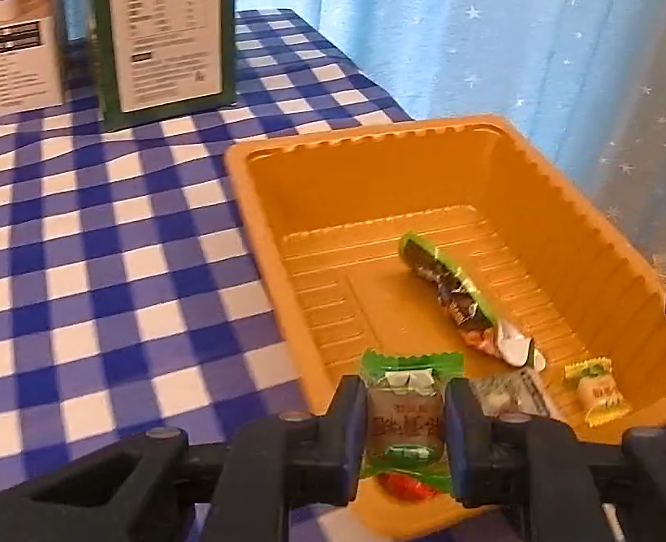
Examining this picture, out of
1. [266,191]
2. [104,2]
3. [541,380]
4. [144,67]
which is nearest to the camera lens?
[541,380]

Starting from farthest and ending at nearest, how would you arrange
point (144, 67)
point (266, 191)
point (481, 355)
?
point (144, 67) → point (266, 191) → point (481, 355)

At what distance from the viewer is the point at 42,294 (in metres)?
0.369

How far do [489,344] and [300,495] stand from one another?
0.261 m

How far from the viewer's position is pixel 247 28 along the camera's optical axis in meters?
0.704

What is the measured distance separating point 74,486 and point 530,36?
922 mm

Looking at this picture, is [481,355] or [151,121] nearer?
[481,355]

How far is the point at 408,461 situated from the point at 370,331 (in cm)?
22.9

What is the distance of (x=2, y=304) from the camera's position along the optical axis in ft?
1.181

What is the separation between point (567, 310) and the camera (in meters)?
0.376

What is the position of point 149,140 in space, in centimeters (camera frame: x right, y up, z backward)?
(-15.9, 11.0, -49.7)

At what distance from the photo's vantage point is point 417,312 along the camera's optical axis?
38.1cm

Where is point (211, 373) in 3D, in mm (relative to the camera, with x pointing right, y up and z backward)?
(-70, -58, -339)

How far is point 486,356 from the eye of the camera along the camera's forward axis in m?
0.356

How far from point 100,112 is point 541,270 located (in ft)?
1.375

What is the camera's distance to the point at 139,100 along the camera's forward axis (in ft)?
1.652

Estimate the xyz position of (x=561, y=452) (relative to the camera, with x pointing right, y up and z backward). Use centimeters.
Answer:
(3.4, -2.8, -8.5)

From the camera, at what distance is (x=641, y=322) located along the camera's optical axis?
1.054 feet

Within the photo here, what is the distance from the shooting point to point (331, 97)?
0.573 meters

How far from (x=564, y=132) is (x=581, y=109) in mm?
56

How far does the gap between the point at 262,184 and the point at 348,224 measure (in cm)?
7.3

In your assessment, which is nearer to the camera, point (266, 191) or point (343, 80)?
point (266, 191)
